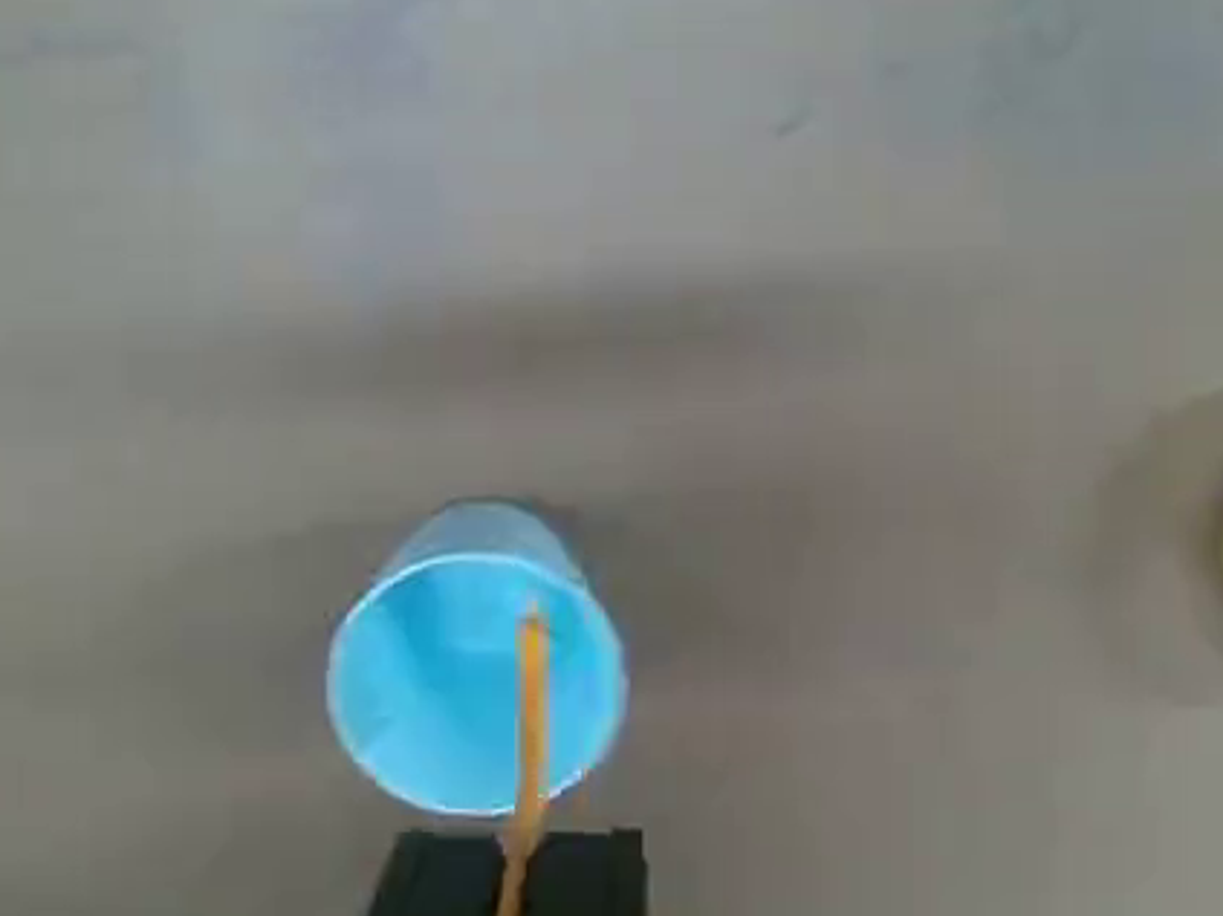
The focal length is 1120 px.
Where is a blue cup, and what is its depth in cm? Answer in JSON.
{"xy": [426, 648], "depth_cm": 36.8}
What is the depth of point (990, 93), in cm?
33.7
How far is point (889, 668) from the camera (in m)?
0.395
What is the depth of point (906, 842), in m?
0.418
